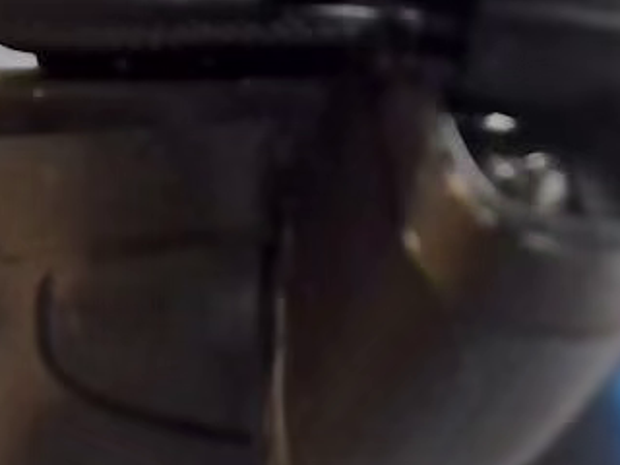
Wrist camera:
Can you see whether the point at [217, 252] or the point at [485, 343] is farther from the camera? point at [217, 252]
Can you see whether the point at [185, 402] or the point at [200, 74] is farther from the camera? point at [185, 402]
Looking at this photo, what's the depth of the point at [0, 185]? Report lengths in millimetres. Leave out the unit. 97
Estimate depth: the point at [22, 95]. Report lengths in millimetres. Leave out the unit. 87
Is the separation between the point at [262, 256] and the camera under 56mm? Nope
distance from the point at [0, 185] to the point at [485, 343]? Report lengths in millimetres. Leave out the unit. 82
